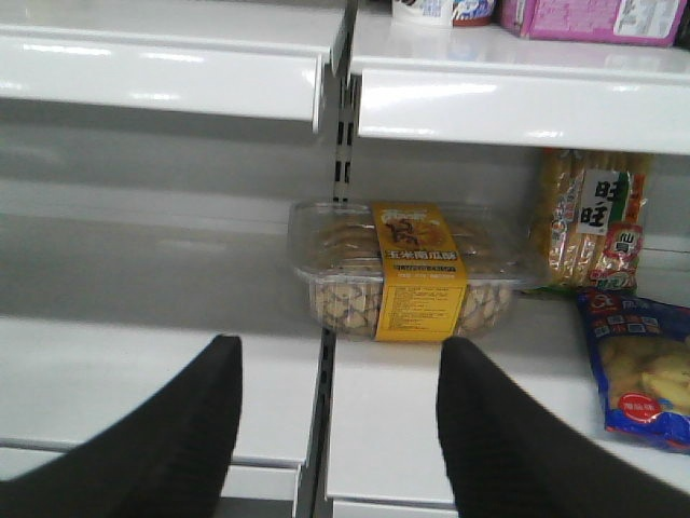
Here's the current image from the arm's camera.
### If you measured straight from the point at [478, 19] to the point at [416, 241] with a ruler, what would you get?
~8.7 inches

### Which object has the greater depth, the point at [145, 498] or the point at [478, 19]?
The point at [478, 19]

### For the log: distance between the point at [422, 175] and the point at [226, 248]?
~10.1 inches

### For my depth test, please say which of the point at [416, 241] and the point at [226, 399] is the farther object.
The point at [416, 241]

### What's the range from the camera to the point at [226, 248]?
~26.1 inches

